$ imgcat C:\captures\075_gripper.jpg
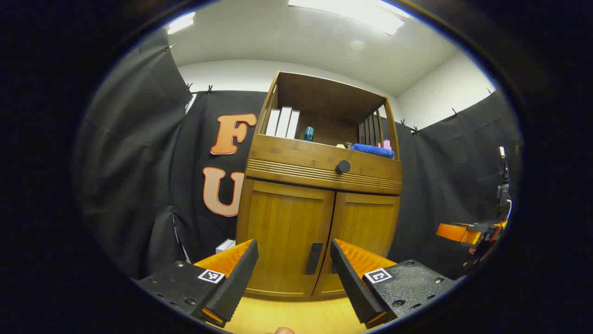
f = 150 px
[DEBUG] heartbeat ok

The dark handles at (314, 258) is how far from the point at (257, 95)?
1180 millimeters
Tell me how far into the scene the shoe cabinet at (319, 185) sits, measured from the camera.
It's 435 millimeters away.
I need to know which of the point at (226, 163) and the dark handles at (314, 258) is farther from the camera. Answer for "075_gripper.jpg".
The point at (226, 163), I'd say.
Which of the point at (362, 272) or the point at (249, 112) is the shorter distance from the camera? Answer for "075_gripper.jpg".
Looks like the point at (362, 272).
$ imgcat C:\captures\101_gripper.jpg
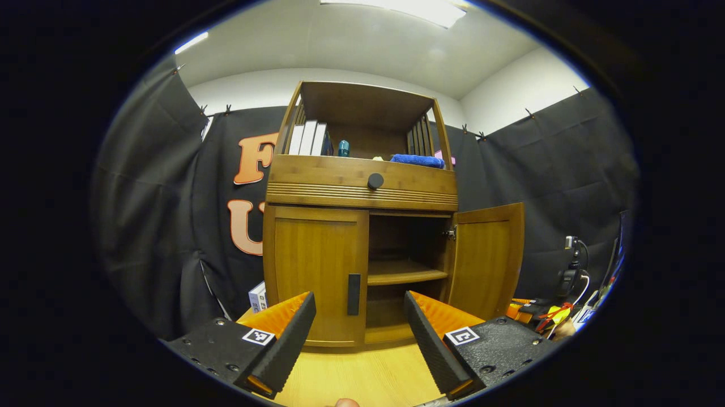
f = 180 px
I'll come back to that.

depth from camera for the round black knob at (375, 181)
The camera is 449 millimeters from the round black knob at (375, 181).
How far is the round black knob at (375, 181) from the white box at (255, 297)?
601 millimeters or so.
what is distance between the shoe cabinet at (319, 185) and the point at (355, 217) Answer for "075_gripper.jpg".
It's about 177 millimeters.
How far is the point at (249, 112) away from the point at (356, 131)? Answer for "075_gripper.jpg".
approx 759 millimeters
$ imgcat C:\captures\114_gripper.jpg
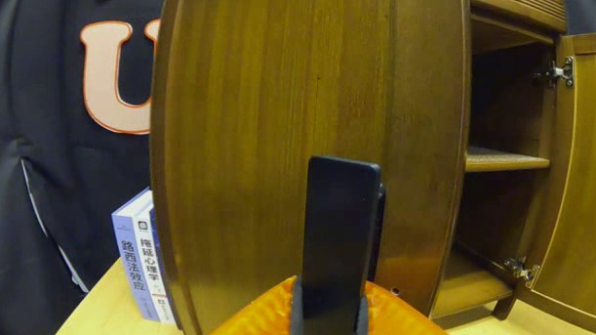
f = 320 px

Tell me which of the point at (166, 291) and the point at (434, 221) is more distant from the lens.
The point at (166, 291) is deeper.
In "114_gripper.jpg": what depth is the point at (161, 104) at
Its depth is about 281 millimeters.
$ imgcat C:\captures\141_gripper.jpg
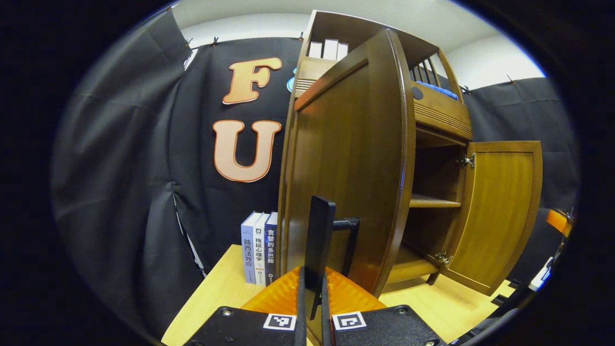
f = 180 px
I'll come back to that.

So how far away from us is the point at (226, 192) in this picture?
It's roughly 775 millimeters from the lens.
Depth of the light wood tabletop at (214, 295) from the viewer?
It's 338 millimeters away.
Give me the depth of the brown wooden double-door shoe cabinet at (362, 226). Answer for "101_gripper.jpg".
I'd say 474 millimeters.
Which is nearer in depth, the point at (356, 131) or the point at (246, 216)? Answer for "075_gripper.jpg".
It's the point at (246, 216).
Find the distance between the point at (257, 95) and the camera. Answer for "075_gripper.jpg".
It's roughly 982 millimeters from the lens.
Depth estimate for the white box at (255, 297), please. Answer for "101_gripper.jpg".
Approximately 485 millimeters.
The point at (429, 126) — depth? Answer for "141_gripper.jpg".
Around 375 millimeters.
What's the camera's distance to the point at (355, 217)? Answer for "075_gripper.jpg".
Close to 441 millimeters.
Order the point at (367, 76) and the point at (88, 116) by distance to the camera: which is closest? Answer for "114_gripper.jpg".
The point at (367, 76) is closest.
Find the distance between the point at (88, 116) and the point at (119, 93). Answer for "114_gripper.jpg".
About 125 millimeters, straight-line.
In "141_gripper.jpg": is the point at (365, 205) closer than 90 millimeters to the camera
no
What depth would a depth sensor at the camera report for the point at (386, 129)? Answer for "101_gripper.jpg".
Close to 948 millimeters.
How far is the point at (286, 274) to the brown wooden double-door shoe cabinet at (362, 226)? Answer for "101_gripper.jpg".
They're about 255 millimeters apart.
